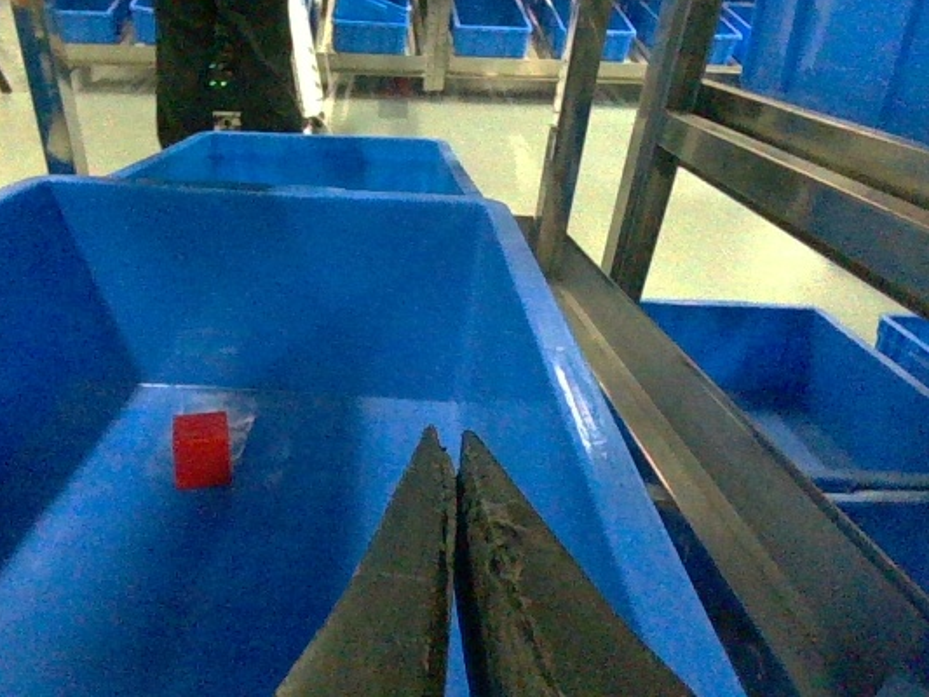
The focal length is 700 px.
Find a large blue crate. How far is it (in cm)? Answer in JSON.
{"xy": [361, 164], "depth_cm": 96.1}
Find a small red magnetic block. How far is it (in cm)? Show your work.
Position in the image: (203, 452)
Endpoints: (198, 415), (205, 486)
Apparent size = sqrt((205 - 198)^2 + (486 - 415)^2) = 71 px
Real size: about 4.7 cm
Distance = focal length * real size / apparent size = 700 * 4.7 / 71 = 46.3 cm
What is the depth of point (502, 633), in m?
0.07
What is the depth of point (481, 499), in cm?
8.3
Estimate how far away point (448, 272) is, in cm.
53.8
